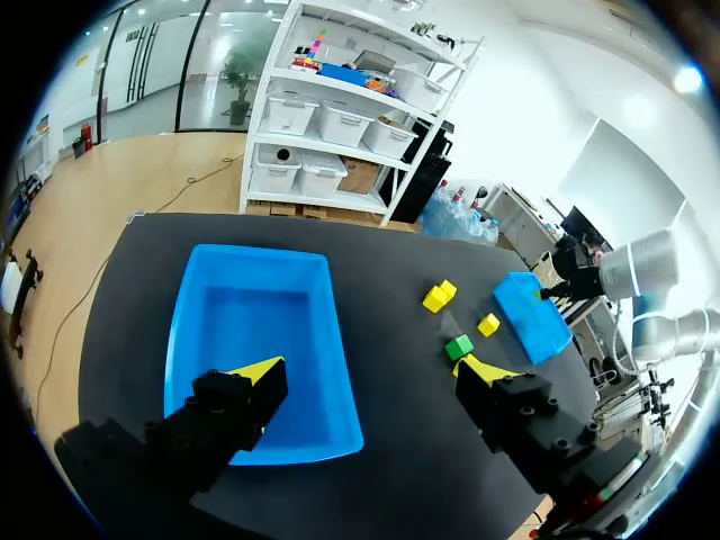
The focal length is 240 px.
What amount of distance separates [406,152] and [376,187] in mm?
491

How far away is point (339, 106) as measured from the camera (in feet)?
4.133

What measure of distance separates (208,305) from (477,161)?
257.5 centimetres

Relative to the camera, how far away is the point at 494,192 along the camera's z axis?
8.086 ft

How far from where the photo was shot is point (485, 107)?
1.639 meters

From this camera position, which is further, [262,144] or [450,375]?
[262,144]

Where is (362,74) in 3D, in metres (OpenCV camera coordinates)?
(-0.048, -1.170, 1.017)

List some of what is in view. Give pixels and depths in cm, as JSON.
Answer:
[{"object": "bin", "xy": [204, 339], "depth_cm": 22.3}, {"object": "green cube", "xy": [458, 348], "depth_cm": 34.5}]

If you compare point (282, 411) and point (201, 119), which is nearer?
point (282, 411)

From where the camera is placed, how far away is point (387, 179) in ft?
6.569

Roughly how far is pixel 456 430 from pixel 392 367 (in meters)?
0.139

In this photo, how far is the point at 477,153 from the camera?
2.023 m

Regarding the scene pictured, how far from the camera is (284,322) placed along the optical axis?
28.7 cm

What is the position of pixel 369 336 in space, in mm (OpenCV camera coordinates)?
(-2, 88, 329)

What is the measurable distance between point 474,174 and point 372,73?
1.562 meters

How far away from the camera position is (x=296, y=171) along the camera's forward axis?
1.366 m

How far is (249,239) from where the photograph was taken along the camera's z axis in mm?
353

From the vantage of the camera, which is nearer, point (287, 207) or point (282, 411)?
point (282, 411)
